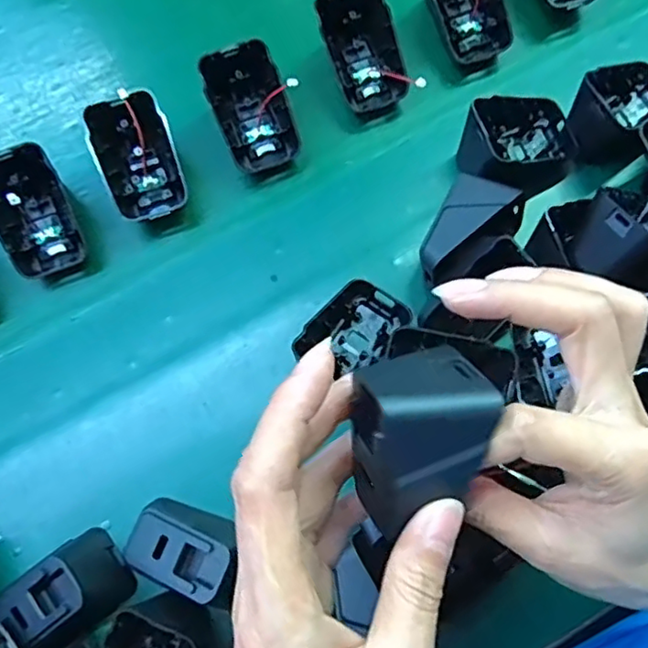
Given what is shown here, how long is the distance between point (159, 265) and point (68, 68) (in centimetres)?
15.7

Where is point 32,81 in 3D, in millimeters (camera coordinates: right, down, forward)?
(-188, -156, 434)

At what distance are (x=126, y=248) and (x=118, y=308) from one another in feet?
0.151

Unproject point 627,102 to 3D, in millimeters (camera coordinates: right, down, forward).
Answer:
(196, -142, 394)

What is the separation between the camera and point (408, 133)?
1.346 feet

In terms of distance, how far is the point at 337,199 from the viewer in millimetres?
393

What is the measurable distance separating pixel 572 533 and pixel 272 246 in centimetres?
24.5

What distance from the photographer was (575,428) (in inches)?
7.52

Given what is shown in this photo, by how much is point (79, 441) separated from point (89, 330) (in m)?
0.066

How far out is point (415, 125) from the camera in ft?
1.354

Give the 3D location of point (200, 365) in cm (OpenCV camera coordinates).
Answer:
(-7.0, 2.5, 36.0)

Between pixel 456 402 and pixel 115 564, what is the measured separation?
23.3 cm

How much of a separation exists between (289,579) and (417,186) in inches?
11.42

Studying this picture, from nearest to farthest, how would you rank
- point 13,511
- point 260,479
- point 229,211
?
1. point 260,479
2. point 13,511
3. point 229,211

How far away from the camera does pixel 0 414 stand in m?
0.361

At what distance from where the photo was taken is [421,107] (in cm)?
41.7

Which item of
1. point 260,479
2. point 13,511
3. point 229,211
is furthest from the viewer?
point 229,211

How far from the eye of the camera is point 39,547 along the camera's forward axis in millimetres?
341

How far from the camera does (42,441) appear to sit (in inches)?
13.93

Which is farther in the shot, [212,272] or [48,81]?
[48,81]

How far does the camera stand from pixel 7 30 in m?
0.449
